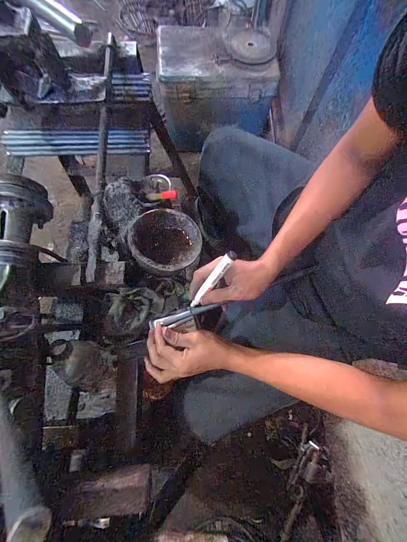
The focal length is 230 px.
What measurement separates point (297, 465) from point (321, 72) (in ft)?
4.605

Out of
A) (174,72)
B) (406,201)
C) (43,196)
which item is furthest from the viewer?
(174,72)

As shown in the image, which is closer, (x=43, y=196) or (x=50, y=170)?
(x=43, y=196)

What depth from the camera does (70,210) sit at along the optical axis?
4.086 ft

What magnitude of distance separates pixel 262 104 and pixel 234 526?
172.2cm

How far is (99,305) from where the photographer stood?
420 mm

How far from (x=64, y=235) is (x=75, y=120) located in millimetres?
821

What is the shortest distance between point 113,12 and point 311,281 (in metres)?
2.174

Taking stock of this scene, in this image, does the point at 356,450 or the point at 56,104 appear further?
the point at 356,450

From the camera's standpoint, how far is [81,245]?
1.723 ft

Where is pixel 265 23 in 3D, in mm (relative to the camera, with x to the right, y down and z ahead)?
(282, -1107, 1080)

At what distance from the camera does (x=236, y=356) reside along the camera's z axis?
0.366 metres

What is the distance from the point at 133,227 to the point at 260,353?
30.3cm

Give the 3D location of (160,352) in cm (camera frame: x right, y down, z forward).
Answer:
(-6.8, 13.2, 37.1)

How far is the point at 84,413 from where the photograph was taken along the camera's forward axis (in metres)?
0.628

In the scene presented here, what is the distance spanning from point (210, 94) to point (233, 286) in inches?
37.42

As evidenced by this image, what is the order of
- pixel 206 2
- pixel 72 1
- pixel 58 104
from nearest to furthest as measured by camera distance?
pixel 58 104
pixel 206 2
pixel 72 1

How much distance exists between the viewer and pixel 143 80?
0.542 metres

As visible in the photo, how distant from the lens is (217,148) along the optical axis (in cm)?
62.3

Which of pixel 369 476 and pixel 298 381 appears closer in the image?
pixel 298 381

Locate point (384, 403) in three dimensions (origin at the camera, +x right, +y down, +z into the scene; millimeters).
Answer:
(236, 174, 287)

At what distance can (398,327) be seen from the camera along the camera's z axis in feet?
1.067

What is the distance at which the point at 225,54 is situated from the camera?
0.981 metres
